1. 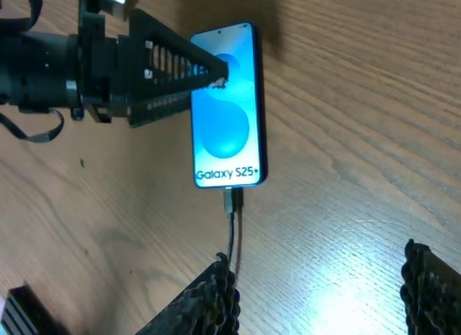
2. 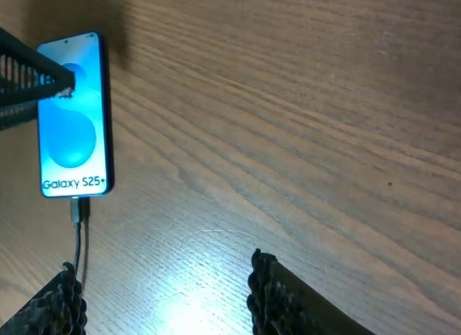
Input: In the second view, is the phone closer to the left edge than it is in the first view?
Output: yes
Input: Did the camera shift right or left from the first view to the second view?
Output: right
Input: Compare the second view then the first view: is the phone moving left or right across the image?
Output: right
